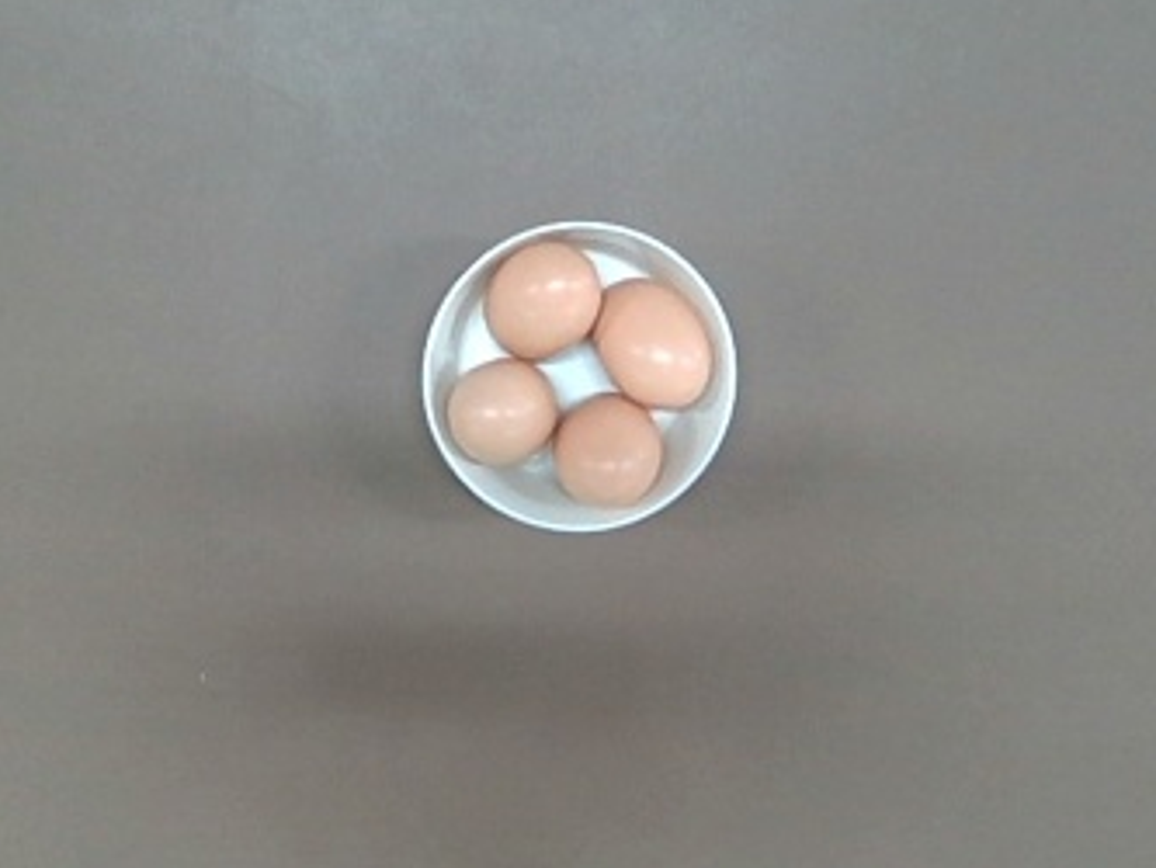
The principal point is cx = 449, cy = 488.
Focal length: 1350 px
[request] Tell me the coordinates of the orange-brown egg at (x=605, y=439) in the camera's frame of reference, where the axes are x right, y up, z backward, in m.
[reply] (0.060, 0.019, -0.522)
